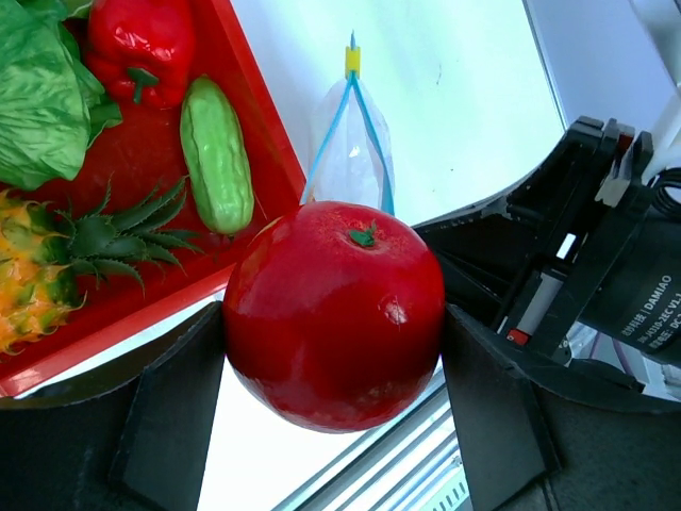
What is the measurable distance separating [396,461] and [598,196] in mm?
420

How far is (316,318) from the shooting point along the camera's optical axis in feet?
0.372

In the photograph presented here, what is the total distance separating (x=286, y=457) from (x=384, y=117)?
363mm

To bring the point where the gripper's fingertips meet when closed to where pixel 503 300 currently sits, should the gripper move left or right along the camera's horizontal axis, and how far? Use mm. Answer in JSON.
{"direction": "right", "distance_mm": 74}

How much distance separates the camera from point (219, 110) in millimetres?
321

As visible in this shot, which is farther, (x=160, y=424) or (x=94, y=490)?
(x=160, y=424)

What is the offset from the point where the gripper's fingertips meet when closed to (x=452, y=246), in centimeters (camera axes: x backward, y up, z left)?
(-5.5, 2.6, -5.6)

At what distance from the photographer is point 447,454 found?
50.3 cm

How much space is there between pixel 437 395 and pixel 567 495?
458 mm

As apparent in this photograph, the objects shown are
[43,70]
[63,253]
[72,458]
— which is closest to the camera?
[72,458]

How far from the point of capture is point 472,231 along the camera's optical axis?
19.4cm

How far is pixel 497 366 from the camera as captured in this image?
0.306 feet

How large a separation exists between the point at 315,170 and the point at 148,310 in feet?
0.496

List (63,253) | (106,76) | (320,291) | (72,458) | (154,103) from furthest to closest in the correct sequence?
(154,103)
(106,76)
(63,253)
(320,291)
(72,458)

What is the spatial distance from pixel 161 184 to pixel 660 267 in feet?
1.090

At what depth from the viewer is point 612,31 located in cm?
52.9

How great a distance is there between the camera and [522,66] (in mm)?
530

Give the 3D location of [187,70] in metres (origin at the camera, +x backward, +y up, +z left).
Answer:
(-0.302, 0.138, 0.113)

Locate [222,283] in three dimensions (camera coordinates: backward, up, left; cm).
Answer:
(-29.9, -1.8, 8.6)

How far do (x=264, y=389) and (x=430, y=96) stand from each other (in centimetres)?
42.7

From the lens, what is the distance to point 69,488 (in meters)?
0.062

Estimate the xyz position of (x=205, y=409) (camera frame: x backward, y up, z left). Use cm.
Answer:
(-11.8, -4.3, 3.9)

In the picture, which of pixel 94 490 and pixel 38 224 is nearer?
pixel 94 490

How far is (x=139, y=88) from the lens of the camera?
0.972ft

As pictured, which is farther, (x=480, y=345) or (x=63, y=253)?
(x=63, y=253)

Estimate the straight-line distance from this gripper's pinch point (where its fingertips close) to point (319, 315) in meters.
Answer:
0.036

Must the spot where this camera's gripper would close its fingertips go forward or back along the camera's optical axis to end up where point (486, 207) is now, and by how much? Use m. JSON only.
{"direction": "forward", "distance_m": 0.034}
